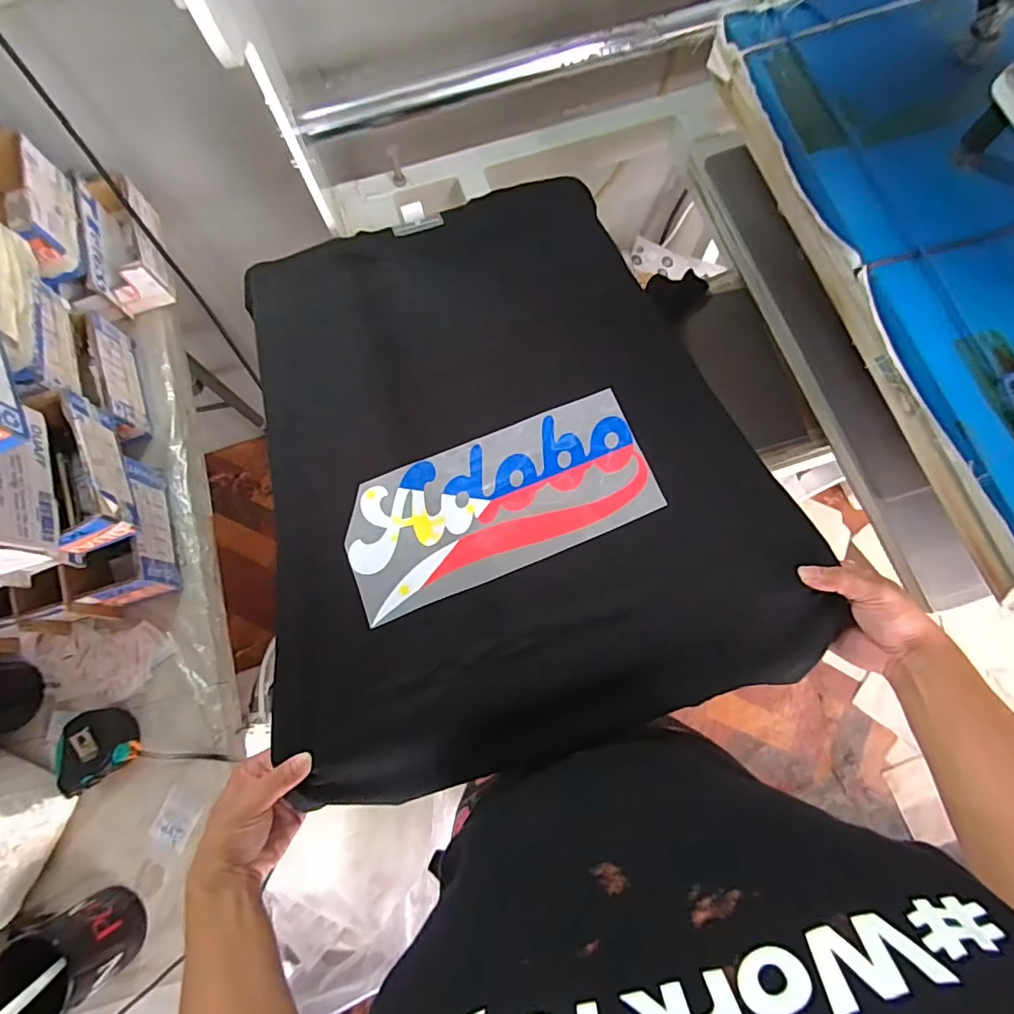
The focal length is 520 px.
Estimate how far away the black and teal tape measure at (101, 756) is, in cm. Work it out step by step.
Edge pixels: (54, 771), (135, 718)
Physical size ~ 10.7 cm
Apparent size = sqrt((135 - 54)**2 + (771 - 718)**2) = 97 px
Distance from the camera = focal length * physical size / apparent size = 520 * 10.7 / 97 = 57.4 cm
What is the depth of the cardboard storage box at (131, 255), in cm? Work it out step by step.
Edge pixels: (116, 176), (134, 318)
Physical size ~ 19.5 cm
Apparent size = sqrt((134 - 116)**2 + (318 - 176)**2) = 143 px
Distance from the camera = focal length * physical size / apparent size = 520 * 19.5 / 143 = 70.9 cm
